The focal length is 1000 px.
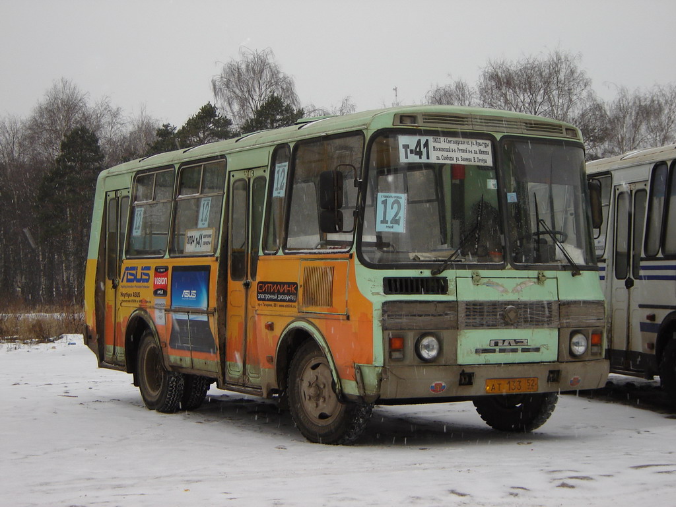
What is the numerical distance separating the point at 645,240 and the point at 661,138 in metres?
45.6

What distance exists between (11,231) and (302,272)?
56.1m

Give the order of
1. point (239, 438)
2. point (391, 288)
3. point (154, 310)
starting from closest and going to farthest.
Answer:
1. point (391, 288)
2. point (239, 438)
3. point (154, 310)

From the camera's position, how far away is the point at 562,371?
9.17 metres

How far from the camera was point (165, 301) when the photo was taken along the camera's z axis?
1244cm

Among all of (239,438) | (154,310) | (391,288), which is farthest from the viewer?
(154,310)

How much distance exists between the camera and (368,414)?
30.0 feet

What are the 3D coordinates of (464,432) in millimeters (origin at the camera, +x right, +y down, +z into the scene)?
(1325, 1872, 10477)

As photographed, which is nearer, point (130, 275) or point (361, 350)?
point (361, 350)

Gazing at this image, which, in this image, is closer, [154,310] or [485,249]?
[485,249]

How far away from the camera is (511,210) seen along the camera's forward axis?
9.07m

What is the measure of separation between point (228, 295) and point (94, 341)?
4.10m

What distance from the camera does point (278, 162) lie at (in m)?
10.3

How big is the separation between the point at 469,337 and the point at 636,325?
4367 millimetres

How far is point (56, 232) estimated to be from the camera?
4941 centimetres

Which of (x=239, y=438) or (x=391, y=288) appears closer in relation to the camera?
(x=391, y=288)

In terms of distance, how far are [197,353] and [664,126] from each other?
160 feet

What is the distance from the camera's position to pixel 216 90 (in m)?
56.2

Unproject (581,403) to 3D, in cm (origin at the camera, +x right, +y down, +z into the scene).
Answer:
(316, 195, 1300)

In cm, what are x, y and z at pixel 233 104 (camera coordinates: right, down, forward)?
(-587, -835, 5603)

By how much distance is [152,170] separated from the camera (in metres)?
13.2

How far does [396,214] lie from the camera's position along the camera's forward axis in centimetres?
866

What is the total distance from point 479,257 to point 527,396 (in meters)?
1.92
